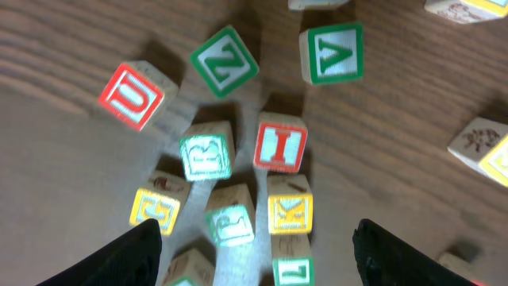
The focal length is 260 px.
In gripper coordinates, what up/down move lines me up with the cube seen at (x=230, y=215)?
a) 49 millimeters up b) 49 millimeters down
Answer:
b
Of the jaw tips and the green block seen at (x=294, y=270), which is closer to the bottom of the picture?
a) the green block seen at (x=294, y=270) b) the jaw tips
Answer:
a
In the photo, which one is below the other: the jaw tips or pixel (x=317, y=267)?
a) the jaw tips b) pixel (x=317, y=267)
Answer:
b
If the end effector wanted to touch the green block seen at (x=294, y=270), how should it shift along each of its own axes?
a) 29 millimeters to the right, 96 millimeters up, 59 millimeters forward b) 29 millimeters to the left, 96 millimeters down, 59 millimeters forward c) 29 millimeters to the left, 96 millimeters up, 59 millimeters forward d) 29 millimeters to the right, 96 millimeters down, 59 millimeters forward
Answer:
d
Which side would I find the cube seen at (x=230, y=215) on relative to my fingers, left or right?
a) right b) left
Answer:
b
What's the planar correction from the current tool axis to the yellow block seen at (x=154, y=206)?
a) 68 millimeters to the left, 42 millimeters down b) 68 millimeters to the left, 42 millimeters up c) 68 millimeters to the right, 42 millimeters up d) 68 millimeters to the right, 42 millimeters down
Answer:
a
